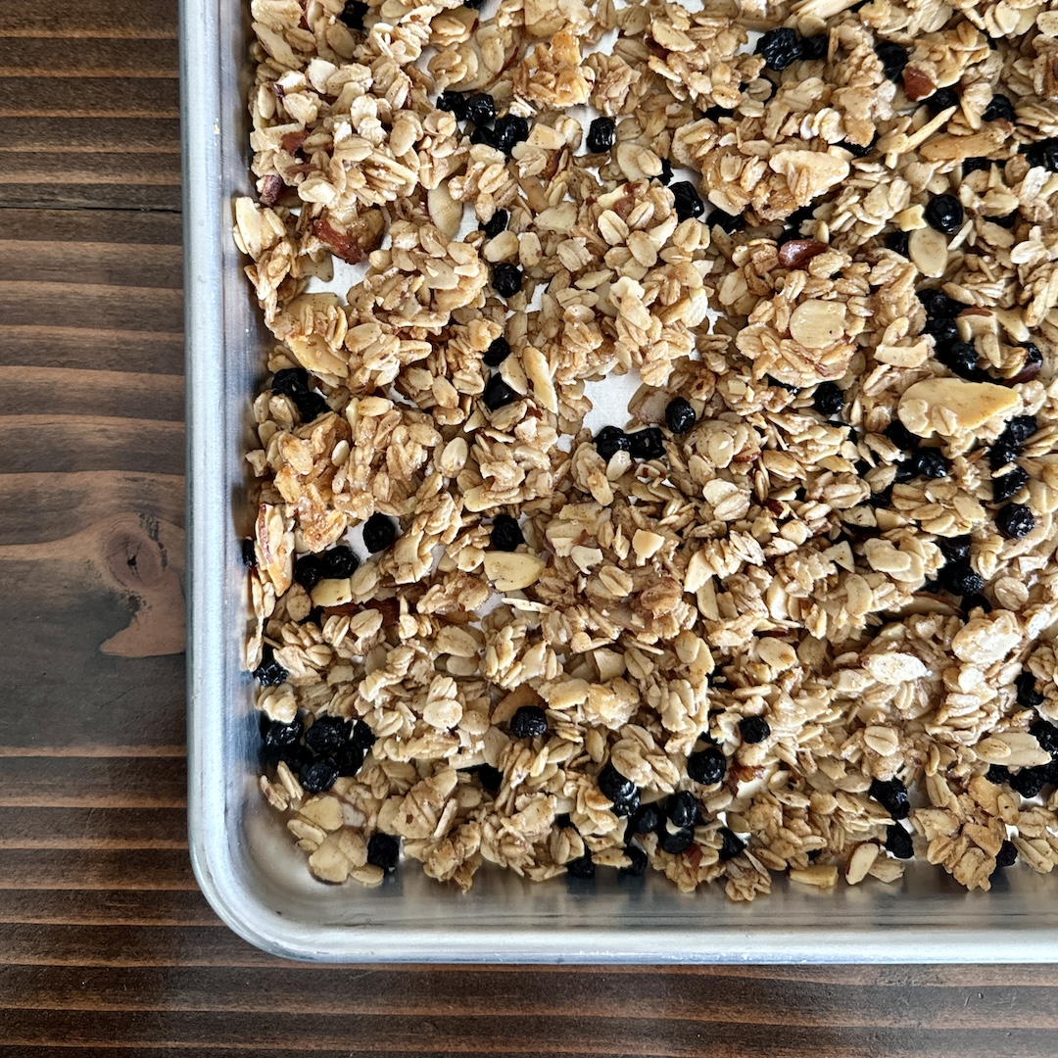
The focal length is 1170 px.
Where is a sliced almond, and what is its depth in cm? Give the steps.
Position in the image: (952, 405)
Edges: (897, 410), (1017, 398)
Apparent size = sqrt((1017 - 897)^2 + (410 - 398)^2) = 121 px
True size: about 2.2 cm
Distance from the camera = focal length * true size / apparent size = 1170 * 2.2 / 121 = 21.3 cm
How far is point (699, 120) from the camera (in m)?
0.221
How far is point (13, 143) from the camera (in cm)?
23.1
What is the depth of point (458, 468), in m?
0.221
